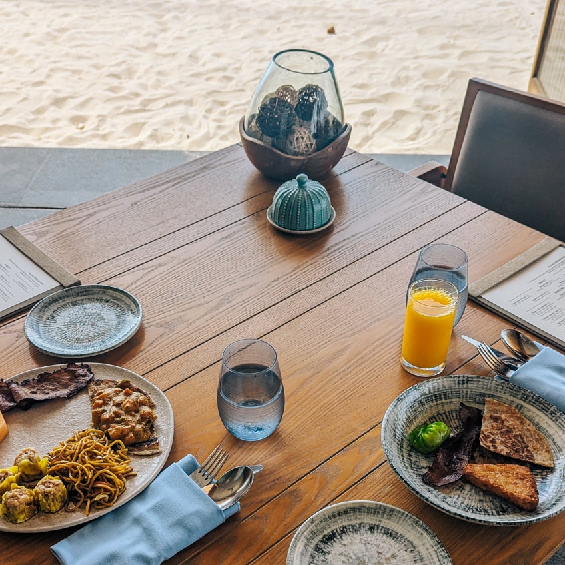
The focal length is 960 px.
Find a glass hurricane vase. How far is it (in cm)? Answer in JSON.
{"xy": [296, 104], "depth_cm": 159.4}
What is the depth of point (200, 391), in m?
1.28
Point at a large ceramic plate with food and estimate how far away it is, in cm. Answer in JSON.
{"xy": [46, 438], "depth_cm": 119.7}
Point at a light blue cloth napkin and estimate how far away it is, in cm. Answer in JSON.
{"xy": [140, 533], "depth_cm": 108.9}
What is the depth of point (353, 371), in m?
1.31
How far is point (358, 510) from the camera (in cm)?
110.4
